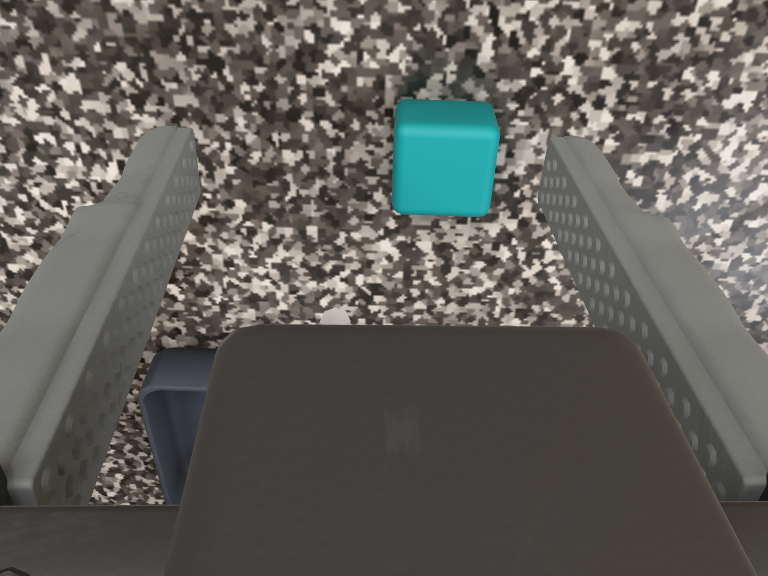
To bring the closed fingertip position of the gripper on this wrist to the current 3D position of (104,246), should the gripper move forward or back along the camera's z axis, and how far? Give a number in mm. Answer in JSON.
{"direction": "back", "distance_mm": 51}

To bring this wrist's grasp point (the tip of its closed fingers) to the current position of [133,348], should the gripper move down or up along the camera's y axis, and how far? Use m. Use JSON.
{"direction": "down", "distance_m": 0.039}

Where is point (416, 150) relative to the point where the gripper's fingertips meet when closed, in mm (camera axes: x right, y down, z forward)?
(13, -16, 67)

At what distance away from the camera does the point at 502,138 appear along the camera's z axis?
258 millimetres

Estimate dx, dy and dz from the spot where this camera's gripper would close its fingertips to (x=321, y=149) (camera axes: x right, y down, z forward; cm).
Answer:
(-2.1, -2.3, 9.6)

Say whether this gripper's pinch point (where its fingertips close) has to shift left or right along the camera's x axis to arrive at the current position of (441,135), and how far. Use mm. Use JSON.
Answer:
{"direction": "right", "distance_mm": 22}

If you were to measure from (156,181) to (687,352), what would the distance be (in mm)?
99

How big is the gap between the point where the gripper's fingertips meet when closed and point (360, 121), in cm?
9.5

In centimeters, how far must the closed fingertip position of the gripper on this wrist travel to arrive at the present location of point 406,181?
7.5

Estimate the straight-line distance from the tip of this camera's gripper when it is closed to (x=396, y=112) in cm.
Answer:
8.2

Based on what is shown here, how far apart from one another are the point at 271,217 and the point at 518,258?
0.10m

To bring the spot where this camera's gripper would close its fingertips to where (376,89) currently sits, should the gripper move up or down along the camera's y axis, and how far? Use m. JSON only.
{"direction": "up", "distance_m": 0.041}

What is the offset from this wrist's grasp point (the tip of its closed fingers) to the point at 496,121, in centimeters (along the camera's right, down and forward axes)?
(4.1, -2.7, 7.2)

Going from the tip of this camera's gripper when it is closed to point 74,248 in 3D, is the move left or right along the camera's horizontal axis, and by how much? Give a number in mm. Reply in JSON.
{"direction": "left", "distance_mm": 48}

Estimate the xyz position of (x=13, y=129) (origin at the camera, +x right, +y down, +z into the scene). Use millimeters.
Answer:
(-137, -59, 260)

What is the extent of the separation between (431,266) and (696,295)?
0.608ft

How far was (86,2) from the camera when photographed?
0.760 ft

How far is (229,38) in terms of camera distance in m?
0.24

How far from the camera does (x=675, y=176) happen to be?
10.48 inches

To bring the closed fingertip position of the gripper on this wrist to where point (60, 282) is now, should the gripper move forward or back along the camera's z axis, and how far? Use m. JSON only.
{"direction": "back", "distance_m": 0.059}
